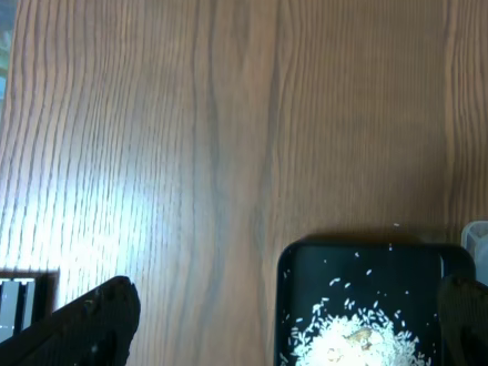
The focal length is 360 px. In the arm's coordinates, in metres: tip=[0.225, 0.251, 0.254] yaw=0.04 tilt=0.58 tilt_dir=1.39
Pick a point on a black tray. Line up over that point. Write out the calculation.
Black tray: pixel (409, 267)
Spot straight below the gripper: (246, 230)
Gap right in the picture ≈ 0.168 m
Gap up in the picture ≈ -0.038 m
Picture right, in the arm's axes = (cos(yaw), sin(yaw)) = (cos(0.04), sin(0.04)) = (0.999, 0.040)
Picture up, in the arm's axes = (-sin(yaw), cos(yaw)) = (-0.040, 0.999)
Move = gap right × picture right + gap up × picture up = 0.168 × (0.999, 0.040) + (-0.038) × (-0.040, 0.999) = (0.169, -0.031) m
Goal = tip + move = (0.225, 0.251) + (0.169, -0.031) = (0.394, 0.220) m
Distance to move = √(0.169² + (-0.031)²) = 0.172 m
Lined up before the move (within 0.02 m)? 0.172 ≥ 0.02, so no
